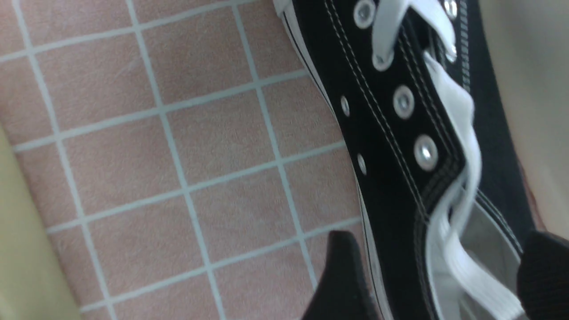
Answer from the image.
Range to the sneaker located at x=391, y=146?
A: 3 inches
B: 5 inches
B: 5 inches
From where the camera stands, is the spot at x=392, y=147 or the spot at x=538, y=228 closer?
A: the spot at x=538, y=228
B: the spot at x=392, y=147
B: the spot at x=392, y=147
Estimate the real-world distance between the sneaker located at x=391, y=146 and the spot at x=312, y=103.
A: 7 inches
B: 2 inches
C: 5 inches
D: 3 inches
D: 3 inches
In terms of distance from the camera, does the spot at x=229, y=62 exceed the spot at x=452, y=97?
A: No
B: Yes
B: Yes
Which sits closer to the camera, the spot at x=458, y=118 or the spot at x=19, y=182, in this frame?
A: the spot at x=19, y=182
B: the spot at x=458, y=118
B: the spot at x=458, y=118
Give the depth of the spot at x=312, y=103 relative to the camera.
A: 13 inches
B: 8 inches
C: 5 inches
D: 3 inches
B: 8 inches
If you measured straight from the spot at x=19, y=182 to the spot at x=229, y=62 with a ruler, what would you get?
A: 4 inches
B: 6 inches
A: 4 inches
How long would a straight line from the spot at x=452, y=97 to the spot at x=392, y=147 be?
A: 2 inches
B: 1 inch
B: 1 inch
